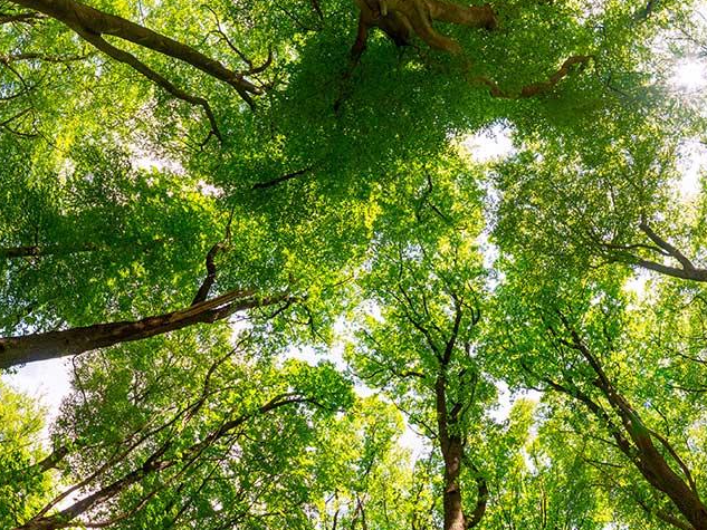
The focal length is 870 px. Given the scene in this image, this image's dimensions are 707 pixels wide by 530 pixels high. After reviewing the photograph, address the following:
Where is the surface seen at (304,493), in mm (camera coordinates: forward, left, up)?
(8889, 455, -2270)

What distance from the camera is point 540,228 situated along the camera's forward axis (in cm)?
813

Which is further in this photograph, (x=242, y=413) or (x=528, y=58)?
(x=242, y=413)

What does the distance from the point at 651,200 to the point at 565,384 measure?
77.0 inches

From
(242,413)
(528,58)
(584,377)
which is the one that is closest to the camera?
(528,58)

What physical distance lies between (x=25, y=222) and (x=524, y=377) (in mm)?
4798

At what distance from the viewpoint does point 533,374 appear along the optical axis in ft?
27.5

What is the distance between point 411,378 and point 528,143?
9.75ft

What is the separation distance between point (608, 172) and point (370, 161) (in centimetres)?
224

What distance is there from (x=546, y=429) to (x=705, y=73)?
13.4ft

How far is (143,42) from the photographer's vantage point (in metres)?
4.88

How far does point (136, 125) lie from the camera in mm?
10039

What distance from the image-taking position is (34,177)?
28.4 feet

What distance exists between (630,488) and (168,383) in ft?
16.6

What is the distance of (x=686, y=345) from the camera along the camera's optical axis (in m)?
8.96

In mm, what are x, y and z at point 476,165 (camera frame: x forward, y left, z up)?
(10034, -1446, 1163)

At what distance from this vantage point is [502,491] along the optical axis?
9.35 m

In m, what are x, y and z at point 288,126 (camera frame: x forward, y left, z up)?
(7.42, 0.52, 1.17)

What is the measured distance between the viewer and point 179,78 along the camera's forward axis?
9.43 m

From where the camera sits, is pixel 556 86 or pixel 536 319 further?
pixel 536 319

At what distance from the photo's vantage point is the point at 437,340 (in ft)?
30.7

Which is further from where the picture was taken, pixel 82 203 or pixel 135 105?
pixel 135 105

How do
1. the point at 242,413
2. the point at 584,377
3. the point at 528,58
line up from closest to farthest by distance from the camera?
the point at 528,58 < the point at 584,377 < the point at 242,413
